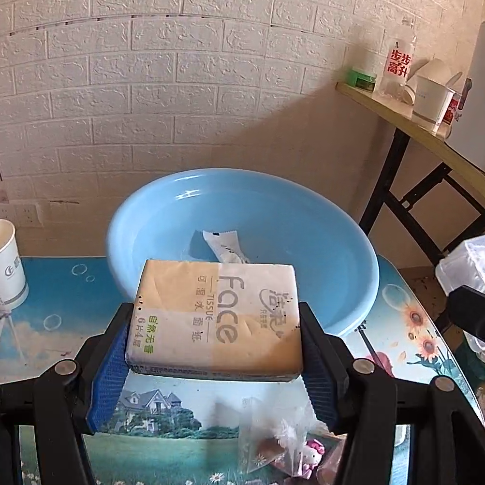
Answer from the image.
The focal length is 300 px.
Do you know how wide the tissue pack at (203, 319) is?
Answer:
6 centimetres
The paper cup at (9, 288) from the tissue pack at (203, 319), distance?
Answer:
27 centimetres
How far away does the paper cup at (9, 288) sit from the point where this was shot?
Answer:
26 centimetres
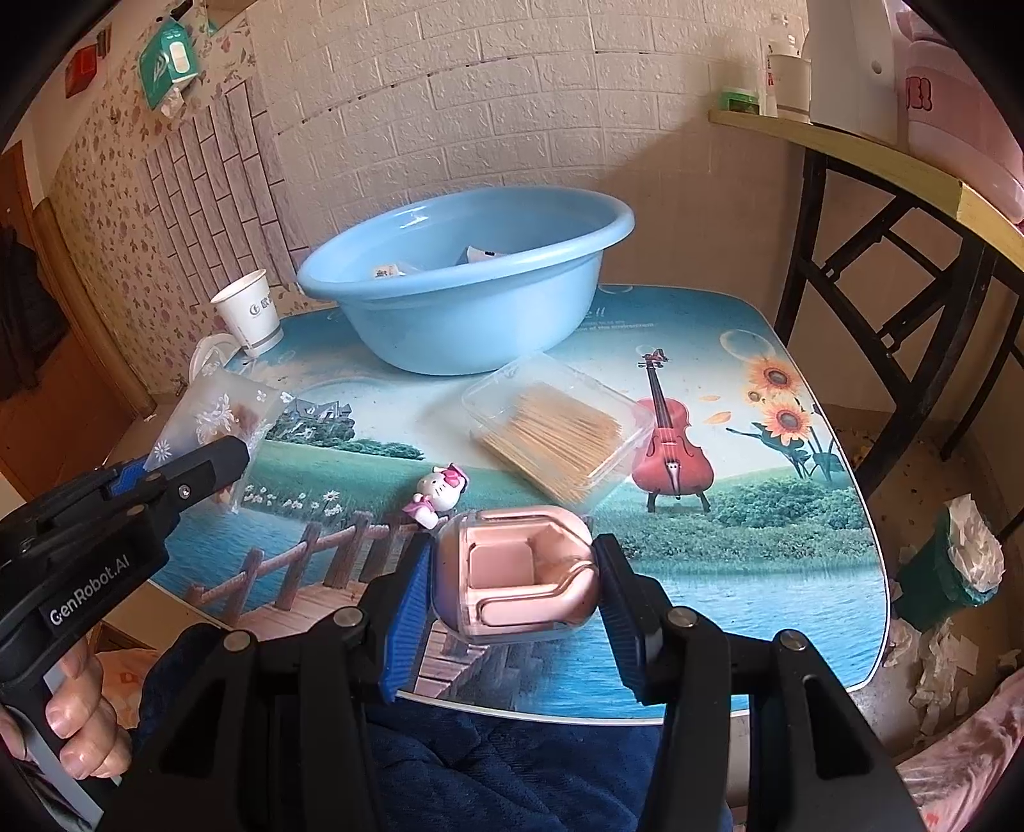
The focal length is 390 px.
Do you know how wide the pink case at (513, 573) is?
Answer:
4 centimetres
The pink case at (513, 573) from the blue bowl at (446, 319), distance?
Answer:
16 centimetres
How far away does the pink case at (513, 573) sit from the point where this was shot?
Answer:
10 centimetres
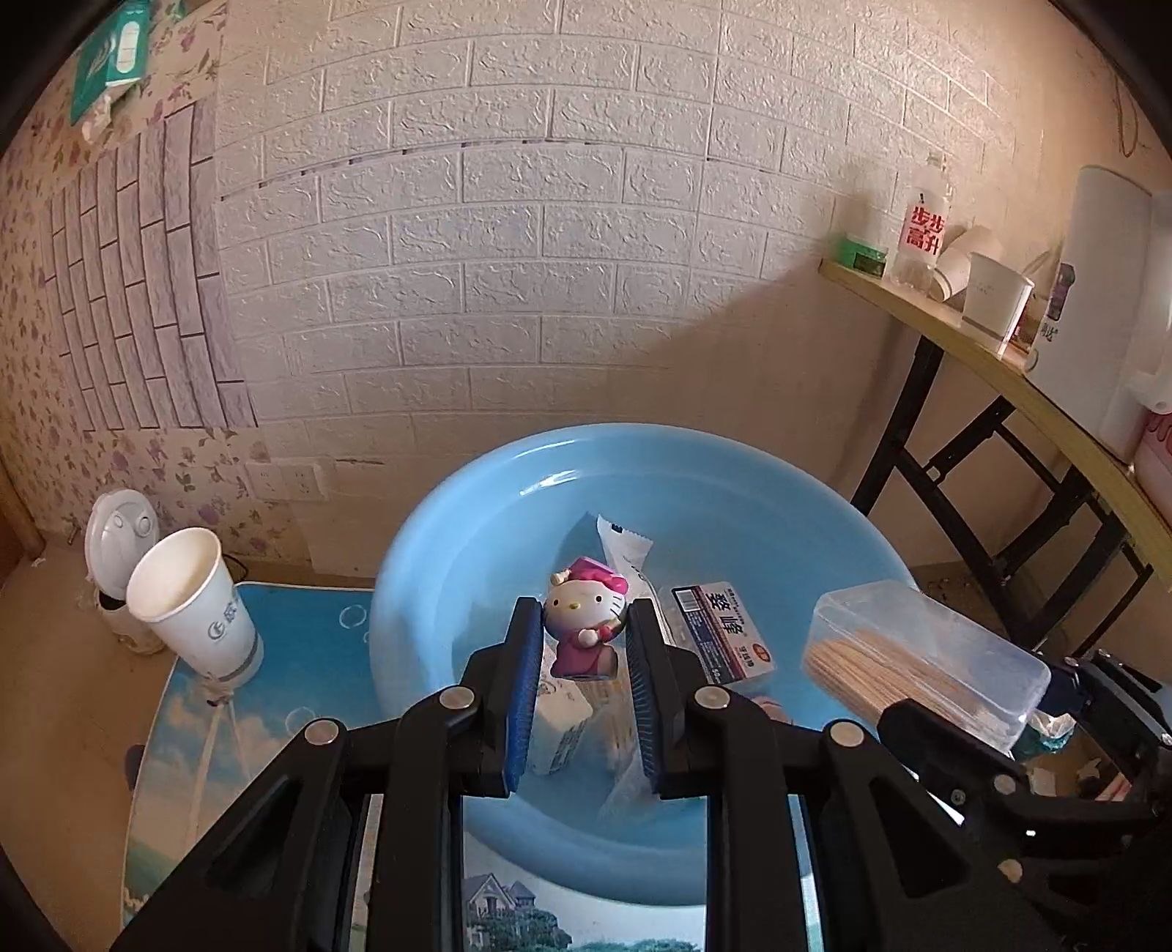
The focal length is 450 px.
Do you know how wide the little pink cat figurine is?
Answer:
2 centimetres
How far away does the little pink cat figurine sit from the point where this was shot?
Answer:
11 centimetres
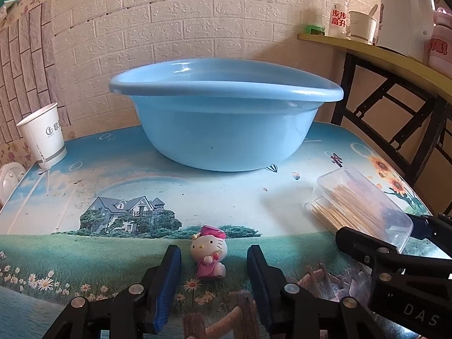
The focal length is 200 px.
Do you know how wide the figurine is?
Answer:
2 centimetres
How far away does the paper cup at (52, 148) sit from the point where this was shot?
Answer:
21 centimetres
